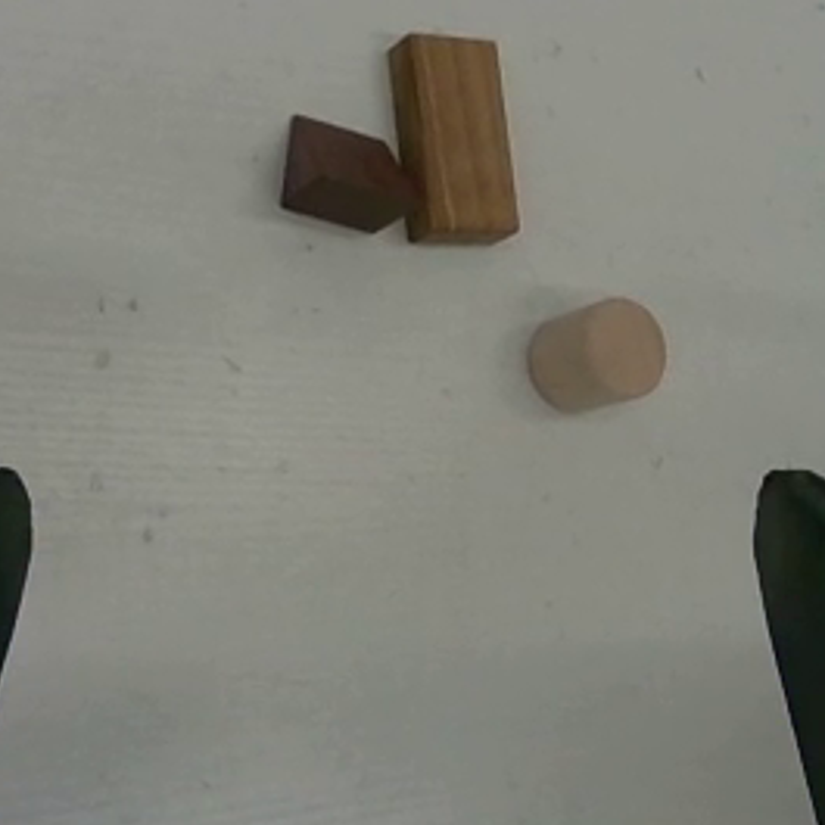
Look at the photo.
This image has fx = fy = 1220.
Is the short tan cylinder at (599, 356) farther from the right or left edge of the photo?
left
If paper is unrolled rightward across the image from beyond both, which of the brown rectangular block at (452, 135) or the short tan cylinder at (599, 356) vanishes under it second?
the short tan cylinder
